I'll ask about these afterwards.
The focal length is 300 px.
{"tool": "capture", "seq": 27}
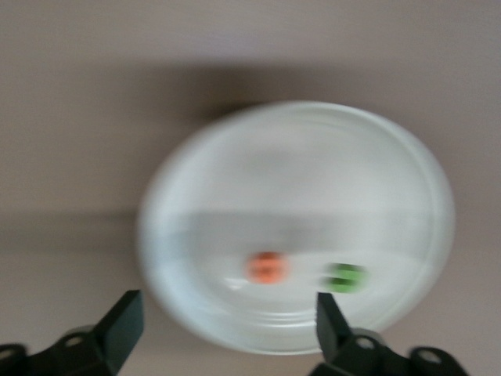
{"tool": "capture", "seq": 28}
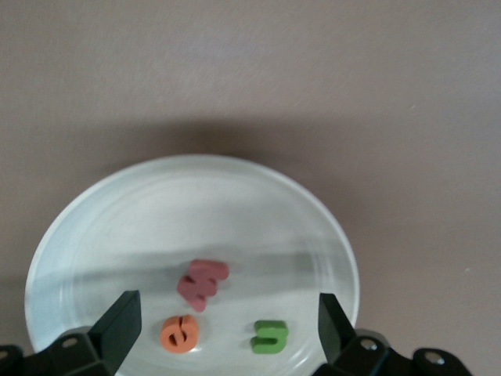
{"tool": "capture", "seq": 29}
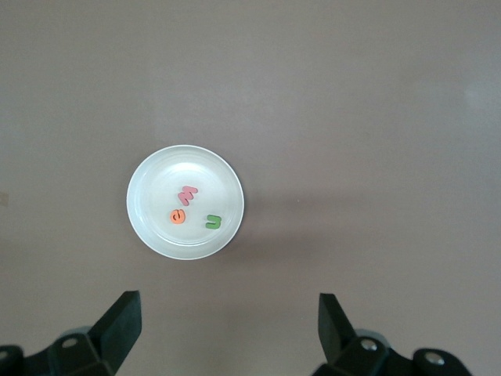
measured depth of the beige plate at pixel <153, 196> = 21 inches
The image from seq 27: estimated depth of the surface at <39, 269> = 9 inches
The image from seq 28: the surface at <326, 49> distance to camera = 7 inches
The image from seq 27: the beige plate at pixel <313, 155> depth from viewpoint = 8 inches
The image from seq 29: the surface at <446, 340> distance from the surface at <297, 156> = 18 inches
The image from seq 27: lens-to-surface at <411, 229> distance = 8 inches
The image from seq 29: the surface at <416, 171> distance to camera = 21 inches
